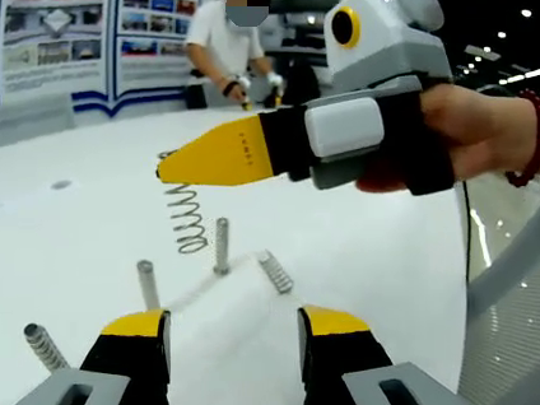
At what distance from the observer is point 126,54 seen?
5.931 ft

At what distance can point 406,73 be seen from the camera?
0.12 meters

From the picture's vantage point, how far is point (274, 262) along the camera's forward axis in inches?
10.49

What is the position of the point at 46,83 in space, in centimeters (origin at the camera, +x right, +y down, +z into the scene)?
(-162.1, -87.1, 133.2)

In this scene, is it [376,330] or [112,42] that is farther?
[112,42]

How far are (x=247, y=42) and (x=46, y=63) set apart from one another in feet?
4.93

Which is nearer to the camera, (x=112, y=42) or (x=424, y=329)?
(x=424, y=329)

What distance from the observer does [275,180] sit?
0.49 metres

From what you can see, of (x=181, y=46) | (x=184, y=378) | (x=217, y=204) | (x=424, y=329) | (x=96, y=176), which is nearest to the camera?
(x=184, y=378)

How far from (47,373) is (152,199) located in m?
0.29

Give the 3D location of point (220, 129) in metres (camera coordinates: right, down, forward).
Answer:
(-0.019, -0.029, 0.102)

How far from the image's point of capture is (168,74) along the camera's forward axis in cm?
224.2

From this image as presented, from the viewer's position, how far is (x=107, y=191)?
14.96 inches

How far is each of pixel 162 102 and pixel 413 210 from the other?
247.8 centimetres

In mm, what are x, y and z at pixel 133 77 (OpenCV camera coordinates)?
(-1173, -1101, 1954)

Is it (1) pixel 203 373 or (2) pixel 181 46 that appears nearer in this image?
(1) pixel 203 373

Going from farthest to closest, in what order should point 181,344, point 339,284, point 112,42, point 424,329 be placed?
point 112,42, point 339,284, point 424,329, point 181,344

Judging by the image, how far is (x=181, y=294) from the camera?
0.724 feet

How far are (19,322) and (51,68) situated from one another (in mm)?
2121

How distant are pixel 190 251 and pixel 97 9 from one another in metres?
2.30

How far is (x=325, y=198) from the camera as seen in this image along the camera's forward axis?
0.44 m

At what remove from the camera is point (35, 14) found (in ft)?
3.25

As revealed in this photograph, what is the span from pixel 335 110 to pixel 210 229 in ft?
0.83
